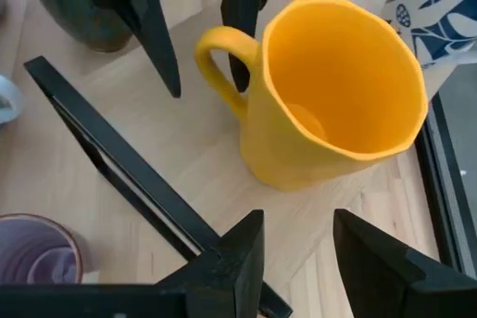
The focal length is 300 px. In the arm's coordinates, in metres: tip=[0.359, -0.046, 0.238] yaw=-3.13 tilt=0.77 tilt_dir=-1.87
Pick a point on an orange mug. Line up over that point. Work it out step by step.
Orange mug: pixel (330, 112)
Spot straight below the gripper: (221, 262)
Error right in the picture ≈ 0.042 m
Error up in the picture ≈ 0.082 m
Picture right, in the arm's axes = (cos(yaw), sin(yaw)) = (cos(-3.13), sin(-3.13)) = (-1.000, -0.012)
Picture up, in the arm's axes = (-sin(yaw), cos(yaw)) = (0.012, -1.000)
Move = error right × picture right + error up × picture up = 0.042 × (-1.000, -0.012) + 0.082 × (0.012, -1.000) = (-0.041, -0.083) m
Target = tip + move = (0.359, -0.046) + (-0.041, -0.083) = (0.318, -0.129) m
Distance to move = √((-0.041)² + (-0.083)²) = 0.093 m
Already lined up (within 0.02 m)? 0.093 ≥ 0.02, so no
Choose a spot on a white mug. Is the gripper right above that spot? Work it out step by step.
White mug: pixel (439, 26)
Spot straight below the gripper: (221, 262)
Error right in the picture ≈ 0.130 m
Error up in the picture ≈ 0.162 m
Picture right, in the arm's axes = (cos(yaw), sin(yaw)) = (cos(-3.13), sin(-3.13)) = (-1.000, -0.012)
Picture up, in the arm's axes = (-sin(yaw), cos(yaw)) = (0.012, -1.000)
Move = error right × picture right + error up × picture up = 0.130 × (-1.000, -0.012) + 0.162 × (0.012, -1.000) = (-0.128, -0.164) m
Target = tip + move = (0.359, -0.046) + (-0.128, -0.164) = (0.231, -0.210) m
Distance to move = √((-0.128)² + (-0.164)²) = 0.208 m
Lined up (within 0.02 m)? 0.208 ≥ 0.02, so no
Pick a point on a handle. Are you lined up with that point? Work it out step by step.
Handle: pixel (225, 38)
Spot straight below the gripper: (221, 262)
Error right in the picture ≈ -0.032 m
Error up in the picture ≈ 0.077 m
Picture right, in the arm's axes = (cos(yaw), sin(yaw)) = (cos(-3.13), sin(-3.13)) = (-1.000, -0.012)
Picture up, in the arm's axes = (-sin(yaw), cos(yaw)) = (0.012, -1.000)
Move = error right × picture right + error up × picture up = -0.032 × (-1.000, -0.012) + 0.077 × (0.012, -1.000) = (0.033, -0.077) m
Target = tip + move = (0.359, -0.046) + (0.033, -0.077) = (0.392, -0.123) m
Distance to move = √(0.033² + (-0.077)²) = 0.084 m
Lined up (within 0.02 m)? 0.084 ≥ 0.02, so no
